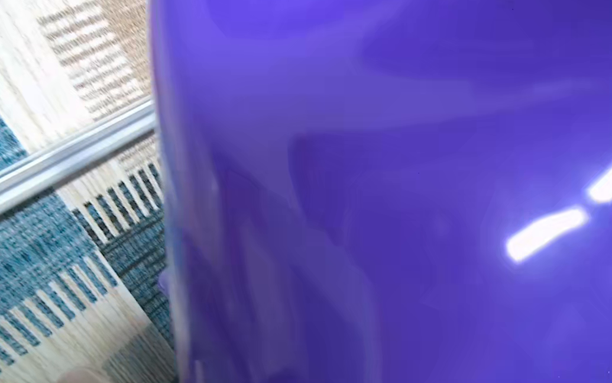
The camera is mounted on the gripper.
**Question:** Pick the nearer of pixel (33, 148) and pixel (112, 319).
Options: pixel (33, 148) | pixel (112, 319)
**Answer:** pixel (33, 148)

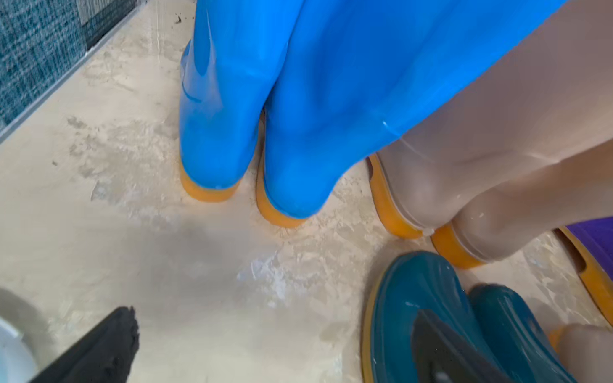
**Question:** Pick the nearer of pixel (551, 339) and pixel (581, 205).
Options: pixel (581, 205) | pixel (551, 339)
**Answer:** pixel (581, 205)

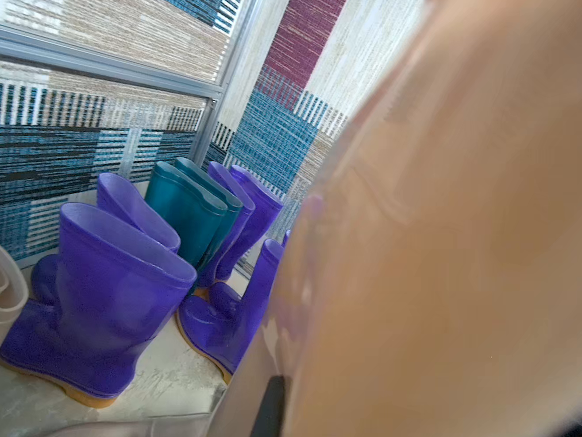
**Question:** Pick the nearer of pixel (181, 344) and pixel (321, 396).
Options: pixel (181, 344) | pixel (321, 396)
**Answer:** pixel (321, 396)

